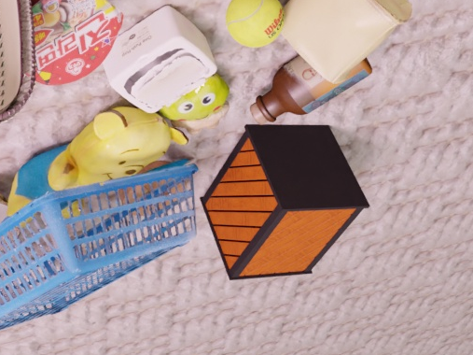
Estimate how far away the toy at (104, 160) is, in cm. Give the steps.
Opposite edges: (8, 198), (187, 138)
Physical size ≈ 23.2 cm
Size in the image = sqrt((187 - 8)^2 + (198 - 138)^2) = 189 px
Focal length ≈ 860 px
Depth = focal length * physical size / size in the image = 860 * 23.2 / 189 = 105.6 cm
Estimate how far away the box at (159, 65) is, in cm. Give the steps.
Opposite edges: (113, 89), (201, 31)
Physical size ≈ 11.9 cm
Size in the image = sqrt((201 - 113)^2 + (89 - 31)^2) = 105 px
Depth = focal length * physical size / size in the image = 860 * 11.9 / 105 = 97.5 cm
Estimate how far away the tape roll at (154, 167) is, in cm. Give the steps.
Opposite edges: (129, 202), (184, 158)
Physical size ≈ 9.9 cm
Size in the image = sqrt((184 - 129)^2 + (202 - 158)^2) = 70 px
Depth = focal length * physical size / size in the image = 860 * 9.9 / 70 = 121.6 cm
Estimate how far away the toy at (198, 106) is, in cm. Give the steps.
Opposite edges: (173, 124), (229, 88)
Physical size ≈ 8.3 cm
Size in the image = sqrt((229 - 173)^2 + (124 - 88)^2) = 67 px
Depth = focal length * physical size / size in the image = 860 * 8.3 / 67 = 106.5 cm
